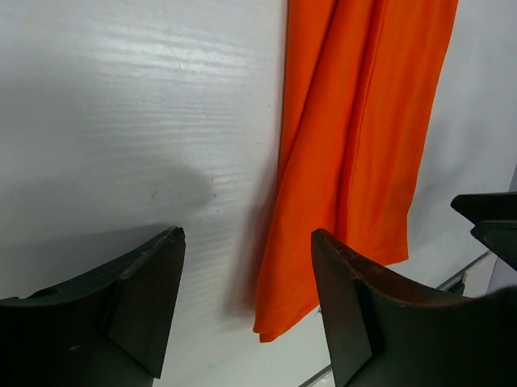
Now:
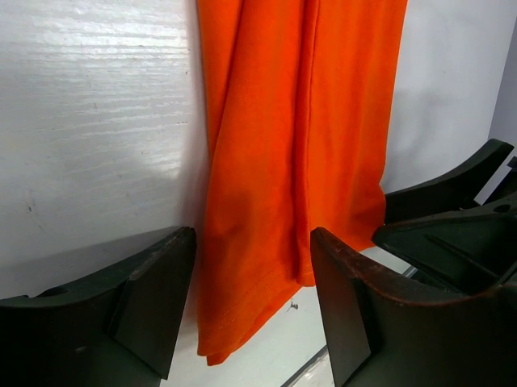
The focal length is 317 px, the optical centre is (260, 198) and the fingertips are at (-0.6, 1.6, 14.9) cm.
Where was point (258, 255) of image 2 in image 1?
[304, 257]
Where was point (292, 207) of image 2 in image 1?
[334, 222]
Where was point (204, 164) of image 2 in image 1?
[273, 183]
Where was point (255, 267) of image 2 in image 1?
[301, 267]
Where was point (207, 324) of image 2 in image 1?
[263, 307]
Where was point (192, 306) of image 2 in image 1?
[250, 292]
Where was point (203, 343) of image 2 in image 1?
[259, 322]
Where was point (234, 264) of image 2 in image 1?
[286, 262]
